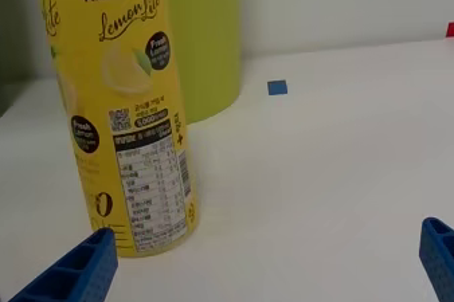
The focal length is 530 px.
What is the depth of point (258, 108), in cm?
48.7
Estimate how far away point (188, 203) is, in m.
0.307
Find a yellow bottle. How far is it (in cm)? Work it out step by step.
Location: (104, 8)
Opposite edges: (55, 69), (173, 51)
Size in pixels = sqrt((173 - 55)^2 + (69 - 51)^2) = 119 px
Actual size ≈ 5.9 cm
Distance from the camera = focal length * actual size / size in pixels = 530 * 5.9 / 119 = 26.3 cm
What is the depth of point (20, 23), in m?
0.586
